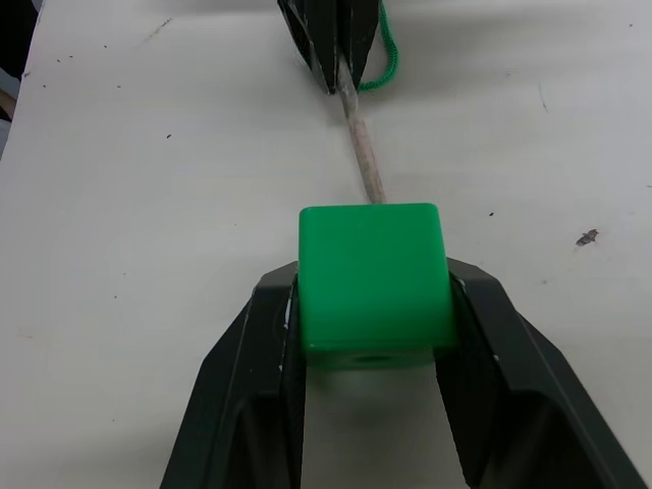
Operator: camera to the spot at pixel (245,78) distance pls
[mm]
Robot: Its depth is about 130 mm.
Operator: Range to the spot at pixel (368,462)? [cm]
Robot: 7.8 cm.
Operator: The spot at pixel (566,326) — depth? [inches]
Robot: It's 3.8 in away.
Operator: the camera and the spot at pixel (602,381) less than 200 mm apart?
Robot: Yep
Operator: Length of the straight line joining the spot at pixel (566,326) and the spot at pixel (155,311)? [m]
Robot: Roughly 0.101 m in a straight line.
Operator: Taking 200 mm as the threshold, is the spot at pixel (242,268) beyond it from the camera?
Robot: Nope
